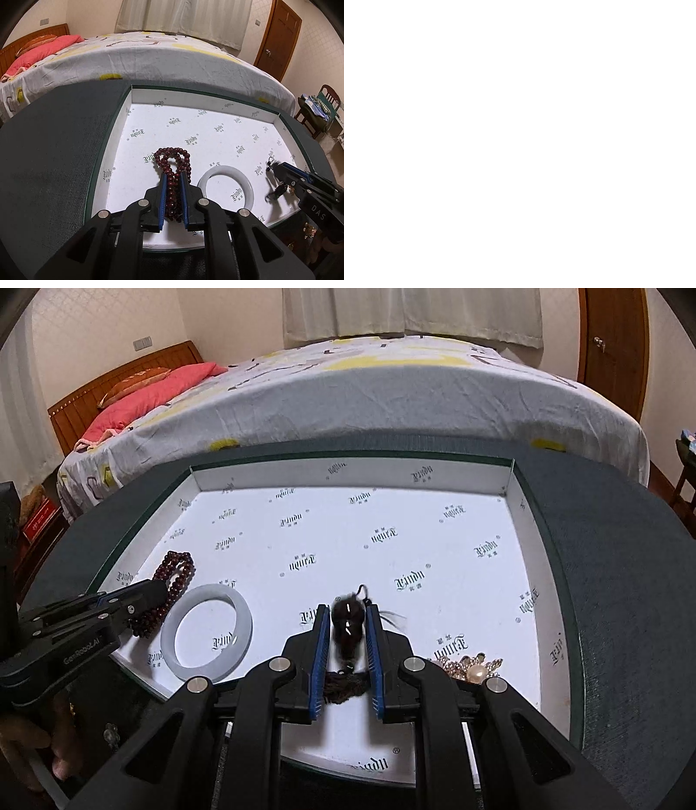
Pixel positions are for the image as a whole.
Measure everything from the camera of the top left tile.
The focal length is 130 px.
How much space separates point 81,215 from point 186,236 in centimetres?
10.4

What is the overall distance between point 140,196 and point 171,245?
55 millimetres

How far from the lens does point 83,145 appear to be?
0.148 metres

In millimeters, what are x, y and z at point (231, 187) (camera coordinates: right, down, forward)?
(67, 50, 138)

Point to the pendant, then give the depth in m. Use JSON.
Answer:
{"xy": [279, 190], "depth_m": 0.128}

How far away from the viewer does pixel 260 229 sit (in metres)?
0.045

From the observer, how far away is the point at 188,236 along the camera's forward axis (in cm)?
9.8

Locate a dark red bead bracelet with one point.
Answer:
[172, 160]

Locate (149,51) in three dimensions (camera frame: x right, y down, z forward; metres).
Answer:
(-0.072, -0.272, 0.316)

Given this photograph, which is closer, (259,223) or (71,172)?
(259,223)

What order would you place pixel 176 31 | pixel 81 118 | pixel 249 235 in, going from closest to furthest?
1. pixel 249 235
2. pixel 81 118
3. pixel 176 31

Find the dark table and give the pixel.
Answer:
(53, 150)

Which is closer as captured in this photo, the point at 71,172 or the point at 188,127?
the point at 71,172

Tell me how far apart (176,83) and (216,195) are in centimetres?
33.8

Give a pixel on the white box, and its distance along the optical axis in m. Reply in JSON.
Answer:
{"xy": [214, 101], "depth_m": 0.218}

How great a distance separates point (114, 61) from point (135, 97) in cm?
23.7

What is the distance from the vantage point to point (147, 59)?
32.6 centimetres

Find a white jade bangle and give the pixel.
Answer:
[225, 188]

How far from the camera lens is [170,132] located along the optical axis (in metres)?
0.179

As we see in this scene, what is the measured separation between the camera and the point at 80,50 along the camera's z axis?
0.356 m

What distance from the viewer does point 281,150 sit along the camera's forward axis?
19.9 cm

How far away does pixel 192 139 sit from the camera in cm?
17.7
